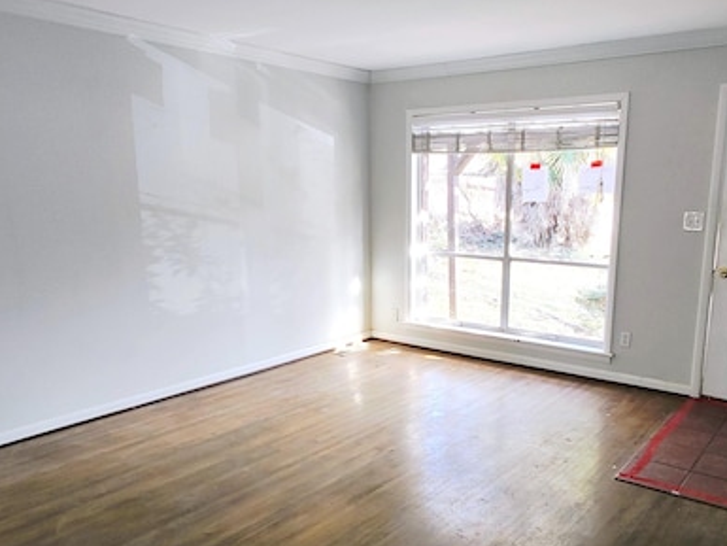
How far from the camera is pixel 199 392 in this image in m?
4.57

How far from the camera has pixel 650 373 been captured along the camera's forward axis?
434 centimetres

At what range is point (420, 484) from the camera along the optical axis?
3.03 m

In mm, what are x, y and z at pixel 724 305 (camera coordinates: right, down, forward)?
(2461, 217, 4010)

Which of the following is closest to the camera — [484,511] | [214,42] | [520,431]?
[484,511]

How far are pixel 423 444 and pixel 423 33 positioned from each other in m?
2.61

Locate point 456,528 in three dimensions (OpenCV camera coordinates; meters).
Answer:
(0.41, 1.12, 2.62)

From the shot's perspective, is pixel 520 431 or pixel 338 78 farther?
pixel 338 78

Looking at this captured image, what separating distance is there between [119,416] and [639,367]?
3627 mm

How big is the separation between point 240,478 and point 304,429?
694mm

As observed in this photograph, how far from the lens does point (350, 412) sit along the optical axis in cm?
406

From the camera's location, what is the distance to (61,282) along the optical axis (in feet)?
12.6

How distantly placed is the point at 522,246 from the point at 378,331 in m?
1.72

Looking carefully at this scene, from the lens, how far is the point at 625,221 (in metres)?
4.38

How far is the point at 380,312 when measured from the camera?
6.01m

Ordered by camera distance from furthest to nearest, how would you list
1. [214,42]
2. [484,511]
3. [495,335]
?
[495,335], [214,42], [484,511]

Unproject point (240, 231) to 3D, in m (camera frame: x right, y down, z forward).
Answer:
(-0.90, -0.30, 4.79)

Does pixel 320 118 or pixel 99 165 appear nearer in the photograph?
pixel 99 165

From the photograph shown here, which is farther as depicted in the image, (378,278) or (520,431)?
(378,278)

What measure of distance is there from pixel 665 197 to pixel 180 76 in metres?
3.37

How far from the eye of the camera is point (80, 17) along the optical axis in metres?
3.77

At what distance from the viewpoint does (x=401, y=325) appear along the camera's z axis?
5.86 m

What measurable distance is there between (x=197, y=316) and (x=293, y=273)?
0.96 m
